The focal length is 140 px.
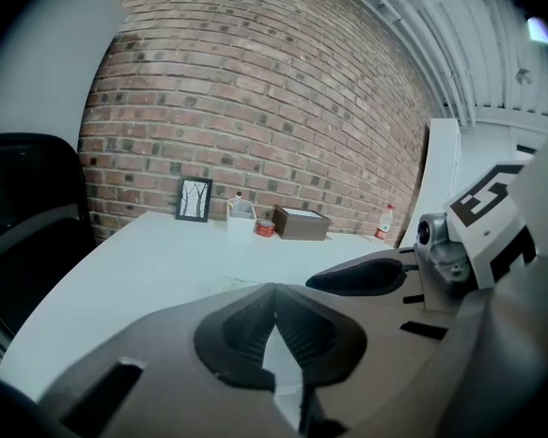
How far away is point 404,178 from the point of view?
85.4cm

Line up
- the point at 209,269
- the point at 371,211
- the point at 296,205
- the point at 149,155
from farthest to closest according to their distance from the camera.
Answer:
1. the point at 371,211
2. the point at 296,205
3. the point at 149,155
4. the point at 209,269

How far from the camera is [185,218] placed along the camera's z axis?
44.3 cm

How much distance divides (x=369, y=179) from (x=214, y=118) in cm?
83.3

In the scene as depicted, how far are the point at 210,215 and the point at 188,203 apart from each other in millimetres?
95

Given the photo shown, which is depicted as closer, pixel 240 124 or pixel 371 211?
pixel 240 124

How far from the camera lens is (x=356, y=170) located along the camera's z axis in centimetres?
66.4

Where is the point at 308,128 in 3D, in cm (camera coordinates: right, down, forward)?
(14.3, -37.2, 51.1)

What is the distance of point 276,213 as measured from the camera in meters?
0.56

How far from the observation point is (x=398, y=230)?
3.468 ft

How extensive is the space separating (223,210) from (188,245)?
0.733 ft

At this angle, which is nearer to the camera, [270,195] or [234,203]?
[234,203]

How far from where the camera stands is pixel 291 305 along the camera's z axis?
0.09 m

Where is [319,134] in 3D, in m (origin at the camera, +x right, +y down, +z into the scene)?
(0.193, -0.359, 0.535)

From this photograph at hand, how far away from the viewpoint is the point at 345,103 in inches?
20.29

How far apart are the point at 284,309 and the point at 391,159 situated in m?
1.10

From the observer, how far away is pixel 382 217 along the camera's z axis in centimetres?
66.9

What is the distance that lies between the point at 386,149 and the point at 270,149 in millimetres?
768

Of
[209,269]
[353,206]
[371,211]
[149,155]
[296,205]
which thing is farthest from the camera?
[371,211]

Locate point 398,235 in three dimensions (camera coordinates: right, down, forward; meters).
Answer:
(1.170, 0.165, 1.089)

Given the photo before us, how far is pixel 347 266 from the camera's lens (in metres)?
0.14

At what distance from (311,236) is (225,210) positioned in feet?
1.14

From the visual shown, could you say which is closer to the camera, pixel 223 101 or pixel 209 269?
pixel 209 269
